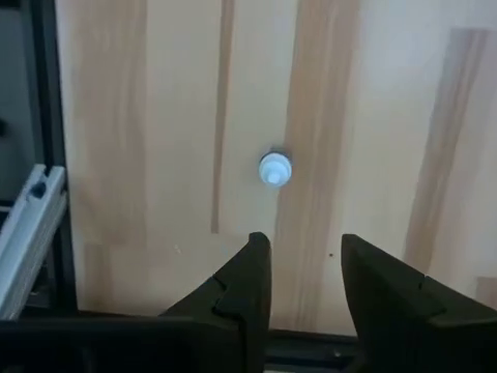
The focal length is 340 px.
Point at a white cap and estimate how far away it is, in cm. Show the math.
Pixel: (274, 164)
Endpoints: (275, 152), (275, 187)
Size in pixels = 187 − 152 = 35 px
Real size ≈ 2.0 cm
Depth = focal length × real size / size in pixels = 340 × 2.0 / 35 = 19.4 cm
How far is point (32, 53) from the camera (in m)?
0.210
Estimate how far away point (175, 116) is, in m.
0.217
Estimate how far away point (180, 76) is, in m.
0.210
